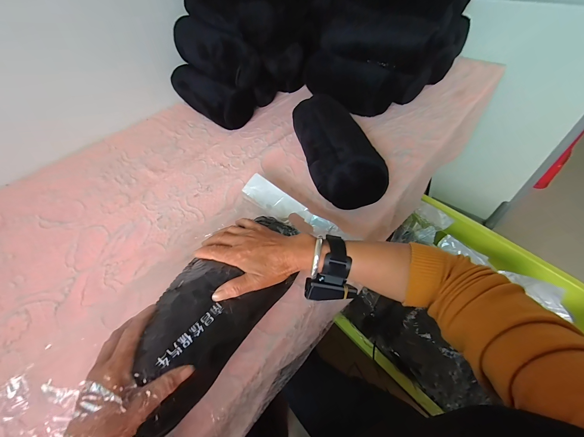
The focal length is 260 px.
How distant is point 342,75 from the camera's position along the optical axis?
2.450ft

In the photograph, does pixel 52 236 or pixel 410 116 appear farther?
pixel 410 116

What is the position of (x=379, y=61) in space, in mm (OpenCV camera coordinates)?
(239, -427, 700)

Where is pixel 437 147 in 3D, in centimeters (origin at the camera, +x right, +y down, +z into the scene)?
(36.5, -17.9, 64.7)

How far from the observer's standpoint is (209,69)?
711 mm

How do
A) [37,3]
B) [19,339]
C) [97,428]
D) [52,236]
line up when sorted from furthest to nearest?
[37,3] → [52,236] → [19,339] → [97,428]

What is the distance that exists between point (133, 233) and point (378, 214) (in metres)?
0.511

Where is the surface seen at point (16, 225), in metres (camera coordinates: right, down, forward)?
(-0.601, 0.014, 0.563)

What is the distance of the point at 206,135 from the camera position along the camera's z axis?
748 millimetres

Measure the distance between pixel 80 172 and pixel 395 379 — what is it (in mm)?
934

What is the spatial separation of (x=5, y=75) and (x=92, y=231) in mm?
552

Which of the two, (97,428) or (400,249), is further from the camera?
(400,249)

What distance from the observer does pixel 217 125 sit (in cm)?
78.1

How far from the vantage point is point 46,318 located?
0.434m

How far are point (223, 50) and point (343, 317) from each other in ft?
2.444

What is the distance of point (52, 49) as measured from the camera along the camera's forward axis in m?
0.734

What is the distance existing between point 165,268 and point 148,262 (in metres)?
0.046

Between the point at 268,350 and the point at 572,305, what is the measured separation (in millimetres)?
848

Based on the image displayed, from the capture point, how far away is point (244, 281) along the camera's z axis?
0.332m

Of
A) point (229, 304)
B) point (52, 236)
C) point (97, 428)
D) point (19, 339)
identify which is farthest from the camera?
point (52, 236)

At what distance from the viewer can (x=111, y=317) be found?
424 millimetres

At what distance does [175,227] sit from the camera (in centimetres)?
54.1

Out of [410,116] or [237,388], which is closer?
[237,388]
